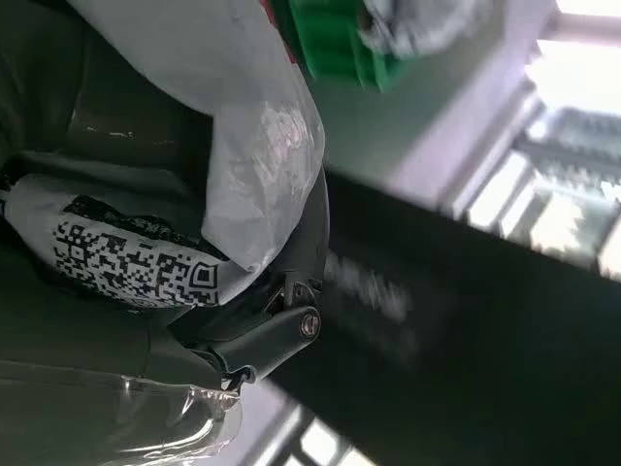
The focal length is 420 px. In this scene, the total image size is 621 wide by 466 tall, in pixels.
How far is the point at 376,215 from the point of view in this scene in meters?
0.32

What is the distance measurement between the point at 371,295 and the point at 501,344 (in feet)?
0.27

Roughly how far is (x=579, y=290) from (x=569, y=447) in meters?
0.10

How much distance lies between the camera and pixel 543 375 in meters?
0.24

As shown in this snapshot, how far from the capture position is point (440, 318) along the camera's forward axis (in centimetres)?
26.7

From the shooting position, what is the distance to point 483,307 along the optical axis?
0.27m

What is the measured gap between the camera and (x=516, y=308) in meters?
0.27

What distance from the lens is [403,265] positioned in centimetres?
29.2

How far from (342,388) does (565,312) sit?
0.14m

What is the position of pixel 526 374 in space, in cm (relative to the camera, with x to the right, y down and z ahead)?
(12.0, 7.9, 24.0)

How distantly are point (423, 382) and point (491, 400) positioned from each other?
3.6 cm

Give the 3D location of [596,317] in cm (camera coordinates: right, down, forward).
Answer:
(16.8, 5.0, 25.6)

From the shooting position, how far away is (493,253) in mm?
292

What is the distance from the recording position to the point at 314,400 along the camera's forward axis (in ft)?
0.80

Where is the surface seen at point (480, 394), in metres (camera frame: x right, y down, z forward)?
(0.094, 0.090, 0.237)

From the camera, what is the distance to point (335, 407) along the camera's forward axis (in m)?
0.24

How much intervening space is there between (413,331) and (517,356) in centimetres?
5.8

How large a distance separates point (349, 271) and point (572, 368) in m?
0.14
